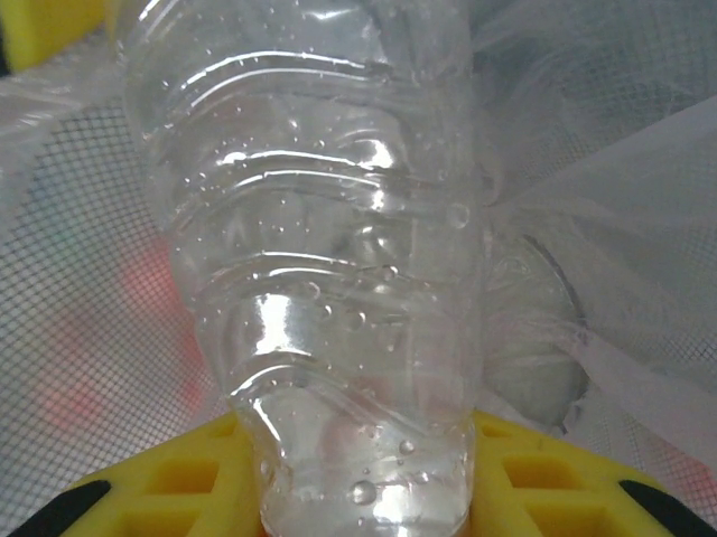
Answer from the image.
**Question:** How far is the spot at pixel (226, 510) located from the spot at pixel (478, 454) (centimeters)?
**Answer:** 4.0

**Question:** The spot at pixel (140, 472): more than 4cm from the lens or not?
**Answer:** Yep.

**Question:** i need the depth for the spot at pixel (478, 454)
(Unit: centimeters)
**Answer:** 7.2

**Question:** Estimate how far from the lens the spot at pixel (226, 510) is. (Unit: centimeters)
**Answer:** 5.9

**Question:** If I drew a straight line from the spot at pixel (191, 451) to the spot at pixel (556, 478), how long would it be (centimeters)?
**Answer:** 6.1

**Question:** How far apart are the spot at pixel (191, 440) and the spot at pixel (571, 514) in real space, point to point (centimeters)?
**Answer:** 6.2

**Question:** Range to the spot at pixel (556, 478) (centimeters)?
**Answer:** 7.1

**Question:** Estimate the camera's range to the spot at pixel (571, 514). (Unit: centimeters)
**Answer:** 5.9

